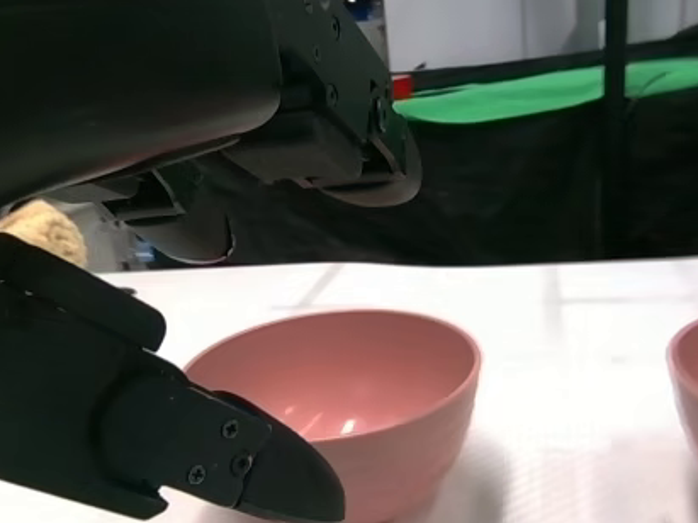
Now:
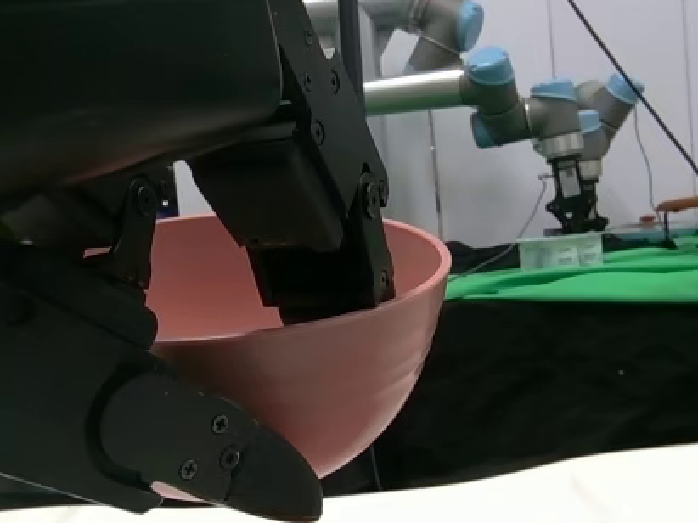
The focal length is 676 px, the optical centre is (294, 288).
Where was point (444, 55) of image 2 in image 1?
out of view
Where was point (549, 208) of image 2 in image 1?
out of view
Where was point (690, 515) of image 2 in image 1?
out of view
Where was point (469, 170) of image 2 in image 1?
out of view
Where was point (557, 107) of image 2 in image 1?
out of view
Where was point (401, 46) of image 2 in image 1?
out of view
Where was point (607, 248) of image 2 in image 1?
out of view
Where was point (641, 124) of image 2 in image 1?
out of view
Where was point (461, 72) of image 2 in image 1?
out of view
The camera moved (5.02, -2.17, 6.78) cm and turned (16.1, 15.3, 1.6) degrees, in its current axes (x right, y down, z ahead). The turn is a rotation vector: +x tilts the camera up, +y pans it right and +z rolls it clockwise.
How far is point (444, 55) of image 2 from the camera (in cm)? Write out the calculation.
Match in image 1: out of view, so can't triangulate
Depth by eye ≈ 170.0 cm
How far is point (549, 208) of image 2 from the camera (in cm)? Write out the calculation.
Match in image 1: out of view, so can't triangulate
Depth by eye ≈ 125.6 cm
